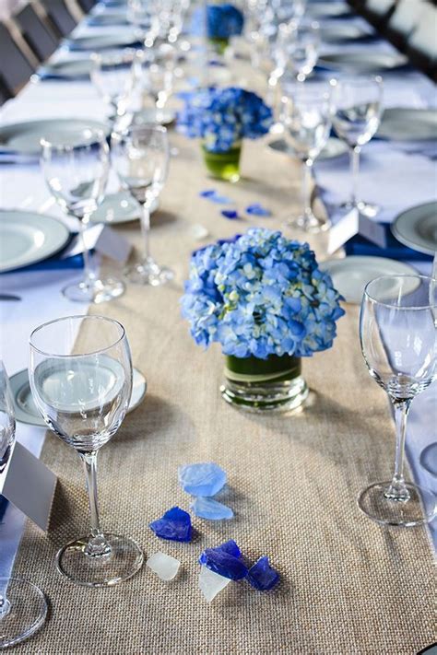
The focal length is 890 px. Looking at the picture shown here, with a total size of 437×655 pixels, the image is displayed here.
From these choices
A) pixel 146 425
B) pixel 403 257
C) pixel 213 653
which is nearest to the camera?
pixel 213 653

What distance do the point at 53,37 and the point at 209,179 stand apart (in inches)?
89.1

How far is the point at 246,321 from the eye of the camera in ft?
3.27

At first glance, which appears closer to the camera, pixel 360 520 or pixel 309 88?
pixel 360 520

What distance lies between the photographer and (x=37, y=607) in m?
0.78

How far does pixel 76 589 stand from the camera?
0.80 meters

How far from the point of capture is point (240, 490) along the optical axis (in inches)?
36.9

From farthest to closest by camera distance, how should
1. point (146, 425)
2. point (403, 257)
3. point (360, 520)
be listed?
point (403, 257) → point (146, 425) → point (360, 520)

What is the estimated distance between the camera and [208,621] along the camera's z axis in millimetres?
765

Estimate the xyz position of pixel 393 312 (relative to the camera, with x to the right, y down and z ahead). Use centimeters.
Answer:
(16, -1, 82)

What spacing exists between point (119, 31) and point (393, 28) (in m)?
1.24

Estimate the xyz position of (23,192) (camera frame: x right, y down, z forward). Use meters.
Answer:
(-0.40, -0.28, 1.83)

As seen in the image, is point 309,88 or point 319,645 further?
point 309,88

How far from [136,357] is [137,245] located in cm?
44

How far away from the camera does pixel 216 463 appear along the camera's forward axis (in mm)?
985

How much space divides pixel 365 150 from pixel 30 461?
1383 mm

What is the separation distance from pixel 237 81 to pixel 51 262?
5.00 feet

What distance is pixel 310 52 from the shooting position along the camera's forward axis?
244 centimetres

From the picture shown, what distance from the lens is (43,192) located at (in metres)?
1.82

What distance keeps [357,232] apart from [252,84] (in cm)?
142

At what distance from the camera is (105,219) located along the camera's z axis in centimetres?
168

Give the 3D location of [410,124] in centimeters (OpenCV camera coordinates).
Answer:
(47, -50, 220)

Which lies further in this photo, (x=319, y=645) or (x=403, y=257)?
(x=403, y=257)
